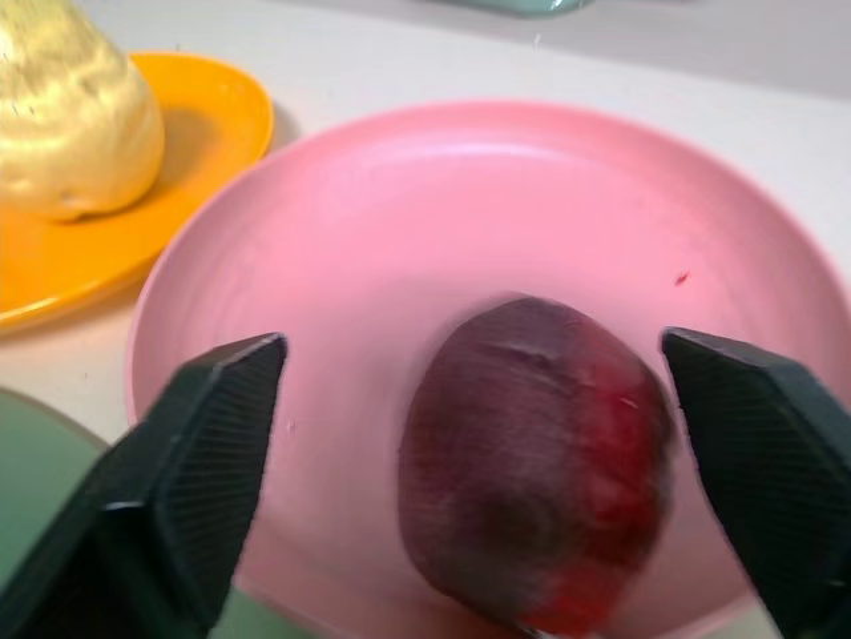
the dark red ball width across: 5.4 cm
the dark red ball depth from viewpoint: 8.7 cm
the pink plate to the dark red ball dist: 13.7 cm
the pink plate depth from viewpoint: 19.8 cm
